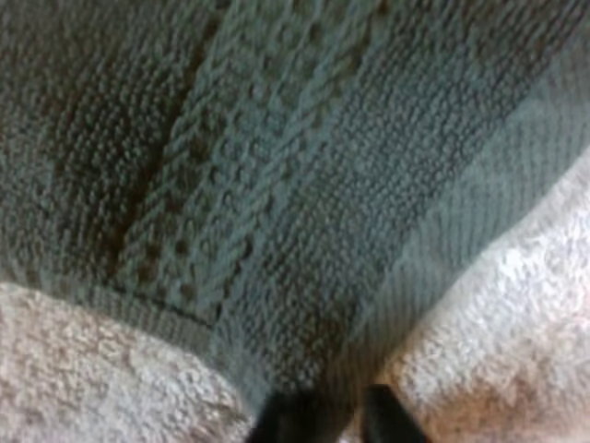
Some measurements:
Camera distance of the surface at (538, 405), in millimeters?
The camera sees the surface at (538, 405) at a depth of 122 millimeters.
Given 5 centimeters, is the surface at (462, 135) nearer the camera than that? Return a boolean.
false
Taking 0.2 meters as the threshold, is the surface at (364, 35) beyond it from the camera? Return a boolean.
false
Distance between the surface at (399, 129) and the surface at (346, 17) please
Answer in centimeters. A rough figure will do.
The distance of the surface at (399, 129) from the surface at (346, 17) is about 2 centimeters.
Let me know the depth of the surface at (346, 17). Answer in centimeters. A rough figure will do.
The surface at (346, 17) lies at roughly 9 centimeters from the camera.
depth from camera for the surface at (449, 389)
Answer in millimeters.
The depth of the surface at (449, 389) is 120 millimeters.
